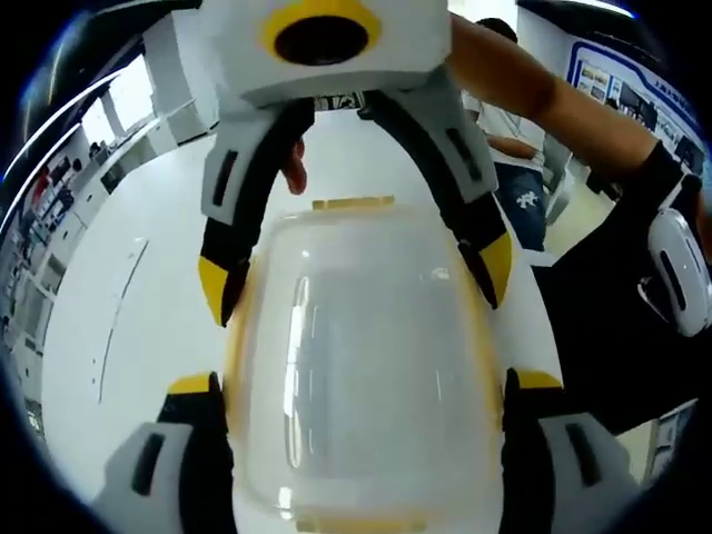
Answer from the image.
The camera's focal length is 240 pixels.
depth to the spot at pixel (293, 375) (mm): 173
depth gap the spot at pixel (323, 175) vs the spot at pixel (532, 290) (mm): 124
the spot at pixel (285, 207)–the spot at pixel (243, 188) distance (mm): 209
